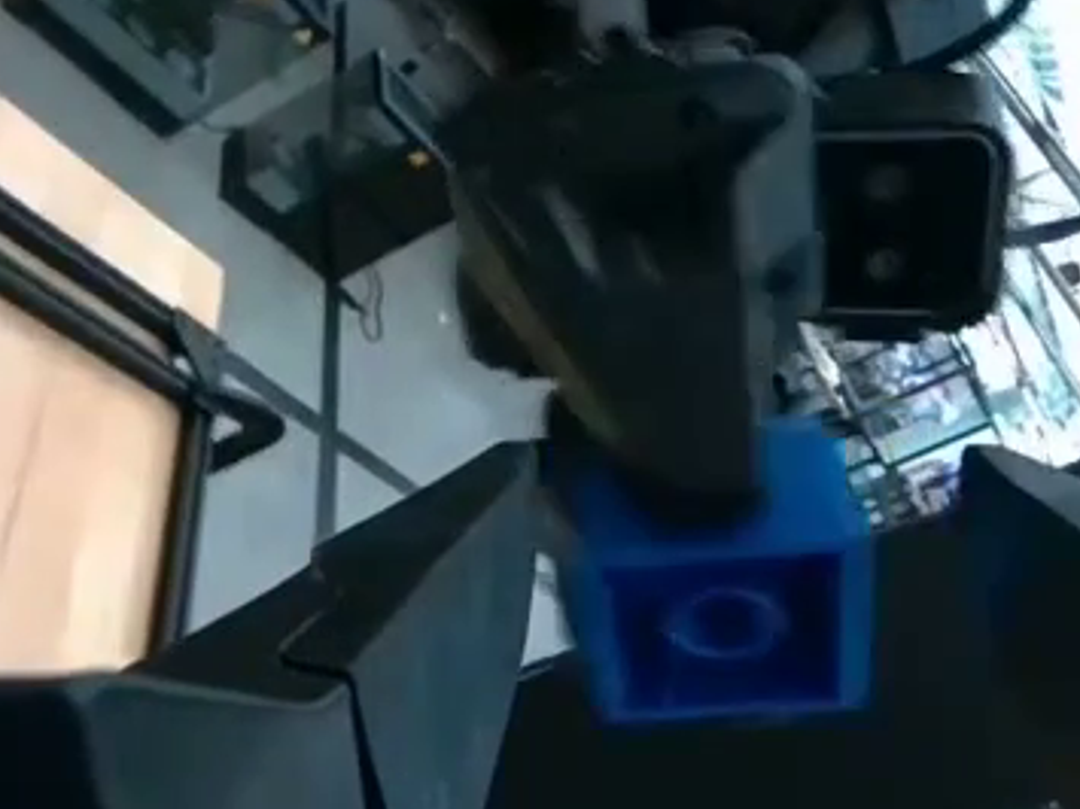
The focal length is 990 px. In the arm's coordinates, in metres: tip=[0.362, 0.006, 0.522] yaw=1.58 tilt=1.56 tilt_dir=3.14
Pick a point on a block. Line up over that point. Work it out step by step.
Block: pixel (713, 585)
Where the gripper would land: (635, 542)
Offset right in the image ~ 0.012 m
Offset up in the image ~ 0.003 m
Image right, in the arm's axes = (cos(yaw), sin(yaw)) = (cos(1.58), sin(1.58)) = (-0.009, 1.000)
Image up, in the arm's axes = (-sin(yaw), cos(yaw)) = (-1.000, -0.009)
Move = offset right * image right + offset up * image up = 0.012 * (-0.009, 1.000) + 0.003 * (-1.000, -0.009) = (-0.003, 0.012) m
Target = tip + move = (0.362, 0.006) + (-0.003, 0.012) = (0.359, 0.018) m
Distance to move = sqrt((-0.003)**2 + 0.012**2) = 0.012 m
Lined up to begin with (within 0.02 m)? 0.012 < 0.02, so yes
